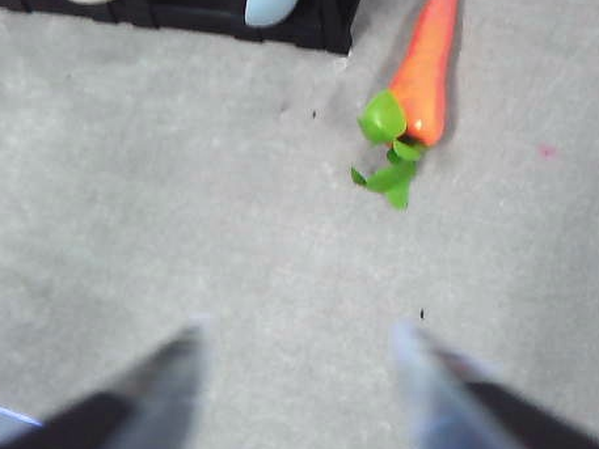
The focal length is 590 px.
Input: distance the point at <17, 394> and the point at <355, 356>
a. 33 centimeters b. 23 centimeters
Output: b
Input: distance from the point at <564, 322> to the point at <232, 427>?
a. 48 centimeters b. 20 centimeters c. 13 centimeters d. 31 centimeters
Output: b
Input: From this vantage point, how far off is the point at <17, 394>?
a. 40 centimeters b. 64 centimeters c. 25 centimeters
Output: a
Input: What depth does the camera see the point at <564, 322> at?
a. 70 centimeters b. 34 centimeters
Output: b
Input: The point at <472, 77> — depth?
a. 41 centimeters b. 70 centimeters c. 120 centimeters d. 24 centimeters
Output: a
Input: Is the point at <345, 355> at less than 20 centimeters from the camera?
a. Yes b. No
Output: b
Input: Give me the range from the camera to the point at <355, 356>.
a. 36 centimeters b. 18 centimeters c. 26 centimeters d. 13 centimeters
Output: a
